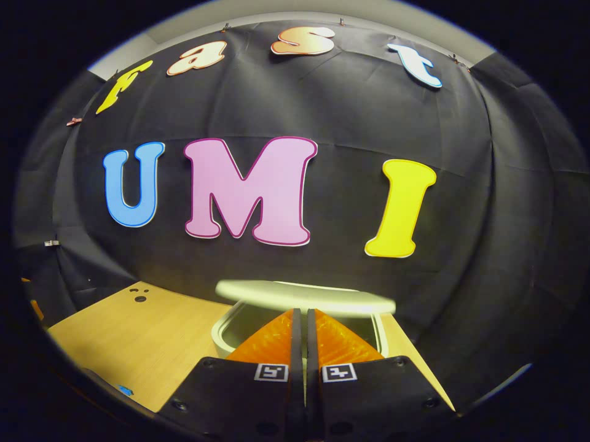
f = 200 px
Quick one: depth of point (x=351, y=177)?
446 mm
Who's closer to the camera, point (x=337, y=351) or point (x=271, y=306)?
Point (x=337, y=351)
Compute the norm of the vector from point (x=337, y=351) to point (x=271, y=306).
123 mm
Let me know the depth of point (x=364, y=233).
484 mm
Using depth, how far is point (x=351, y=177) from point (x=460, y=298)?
619 mm
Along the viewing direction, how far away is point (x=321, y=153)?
437 mm
